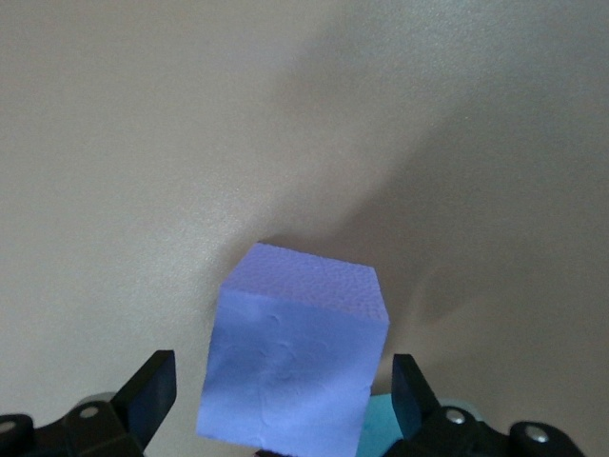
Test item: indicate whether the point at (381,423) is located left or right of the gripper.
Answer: I'd say right.
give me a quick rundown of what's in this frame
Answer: A bluish-purple block sits between two black gripper fingers over a plain greyish surface, with a bit of something teal partly hidden behind it.
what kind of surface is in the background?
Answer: A plain, smooth greyish-beige surface.
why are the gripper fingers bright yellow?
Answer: They're black, not yellow.
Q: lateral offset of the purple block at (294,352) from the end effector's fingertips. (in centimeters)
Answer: It comes to 0.6 centimeters right.
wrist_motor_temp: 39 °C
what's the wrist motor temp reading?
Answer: The wrist motor is at 39 °C.
